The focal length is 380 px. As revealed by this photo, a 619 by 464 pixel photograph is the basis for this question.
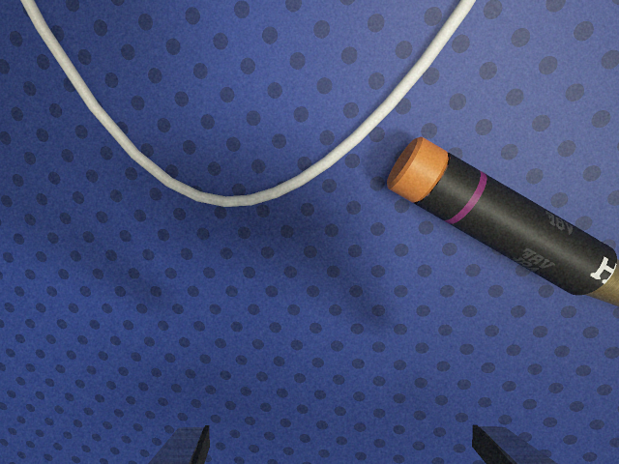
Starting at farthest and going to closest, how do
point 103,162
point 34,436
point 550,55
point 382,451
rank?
point 34,436, point 382,451, point 103,162, point 550,55

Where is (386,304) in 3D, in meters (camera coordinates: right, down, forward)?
(0.027, 0.026, 0.137)

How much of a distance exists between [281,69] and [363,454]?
0.152 meters

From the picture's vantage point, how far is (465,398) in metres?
0.146

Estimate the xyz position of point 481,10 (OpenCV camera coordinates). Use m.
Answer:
(0.046, -0.060, 0.106)

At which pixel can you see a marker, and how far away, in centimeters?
(521, 230), 10.7 centimeters

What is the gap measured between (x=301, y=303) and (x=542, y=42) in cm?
10.7

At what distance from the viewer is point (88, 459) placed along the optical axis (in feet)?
0.594

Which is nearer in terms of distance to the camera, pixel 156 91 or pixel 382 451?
pixel 156 91

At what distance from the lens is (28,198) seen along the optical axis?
13.9 centimetres

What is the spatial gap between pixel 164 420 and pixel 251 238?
9.9 centimetres

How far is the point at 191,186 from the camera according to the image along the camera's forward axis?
130mm

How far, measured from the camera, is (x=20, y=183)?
13.7 cm

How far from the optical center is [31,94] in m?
0.126

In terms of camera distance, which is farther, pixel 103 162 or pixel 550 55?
pixel 103 162

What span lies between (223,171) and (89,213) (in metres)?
0.056

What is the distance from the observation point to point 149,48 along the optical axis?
11.7cm

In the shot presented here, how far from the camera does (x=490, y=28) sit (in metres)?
0.107
